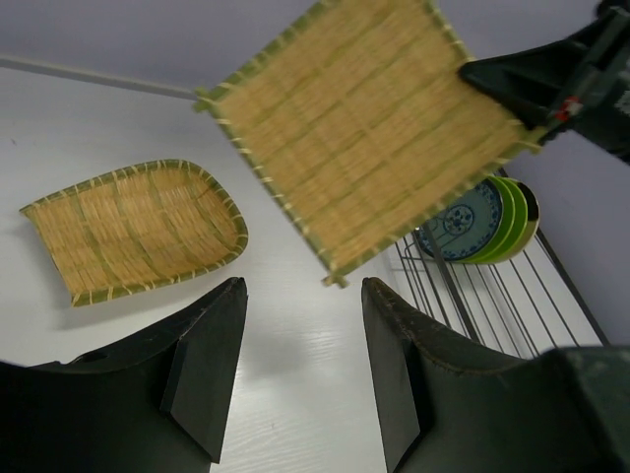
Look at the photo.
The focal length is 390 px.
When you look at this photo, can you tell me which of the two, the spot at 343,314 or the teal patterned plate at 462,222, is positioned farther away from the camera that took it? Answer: The teal patterned plate at 462,222.
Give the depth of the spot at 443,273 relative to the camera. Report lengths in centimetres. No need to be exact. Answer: Approximately 61 centimetres.
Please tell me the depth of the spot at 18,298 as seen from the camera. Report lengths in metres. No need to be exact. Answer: Approximately 0.35 metres.
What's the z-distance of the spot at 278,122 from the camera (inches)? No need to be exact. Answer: Approximately 13 inches.
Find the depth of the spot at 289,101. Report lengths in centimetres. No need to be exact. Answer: Approximately 34 centimetres.
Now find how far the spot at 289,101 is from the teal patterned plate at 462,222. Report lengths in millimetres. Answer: Approximately 379 millimetres.
